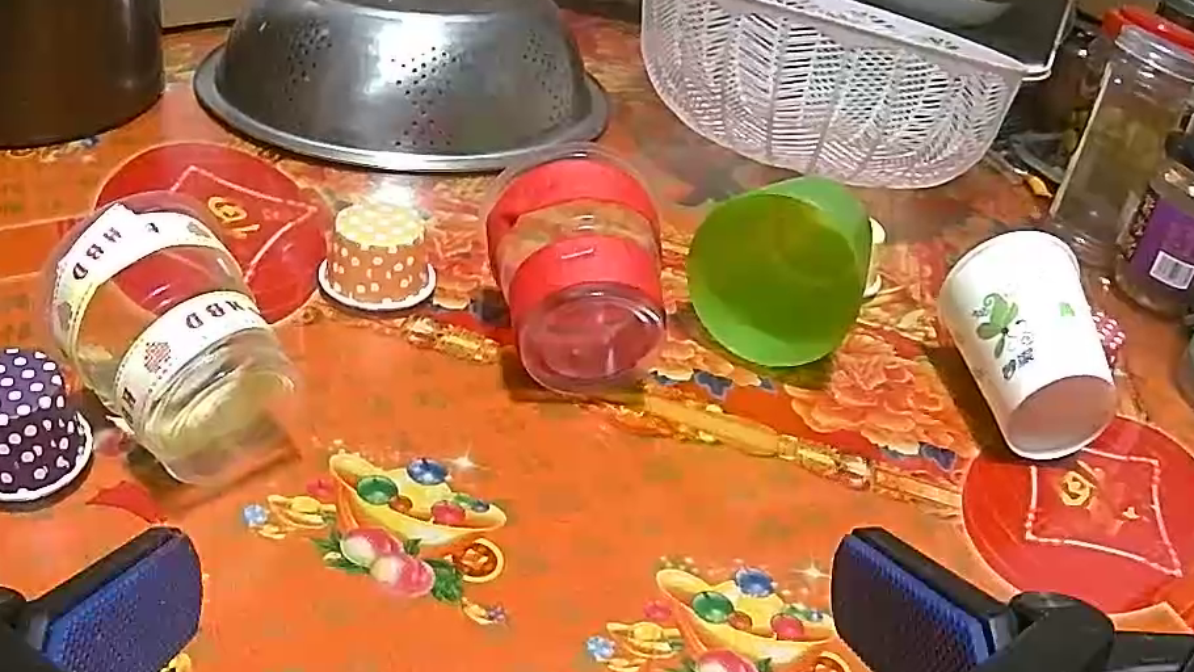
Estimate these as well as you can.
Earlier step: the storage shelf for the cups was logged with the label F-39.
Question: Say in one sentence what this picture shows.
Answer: Several cups and containers lie on a table with a bright orange patterned covering, with a metal colander and a white basket behind them and two gripper pads at the bottom edge.

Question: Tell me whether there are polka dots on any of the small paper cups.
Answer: Yes, there are.

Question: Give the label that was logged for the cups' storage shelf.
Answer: F-39

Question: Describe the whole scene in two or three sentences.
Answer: A table with an orange, festive-patterned covering holds a row of cups and clear containers lying on their sides, along with small polka-dot paper cups. Behind them are an overturned metal colander, a white openwork basket and some jars at the right. Two dark gripper jaws with blue pads reach in from the bottom corners.

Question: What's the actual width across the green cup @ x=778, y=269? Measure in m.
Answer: 0.073 m

